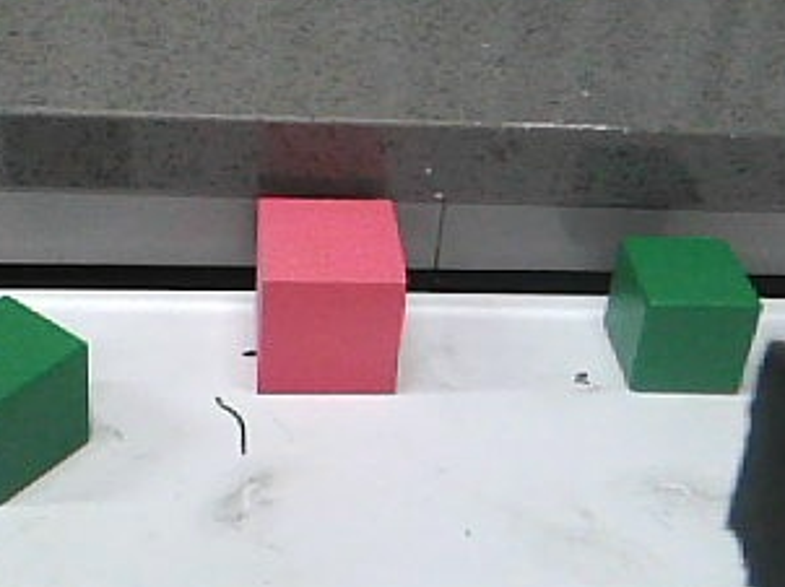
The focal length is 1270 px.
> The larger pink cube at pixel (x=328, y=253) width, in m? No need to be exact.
0.06 metres, roughly.
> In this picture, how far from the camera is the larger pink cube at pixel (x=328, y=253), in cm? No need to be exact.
I'd say 52 centimetres.
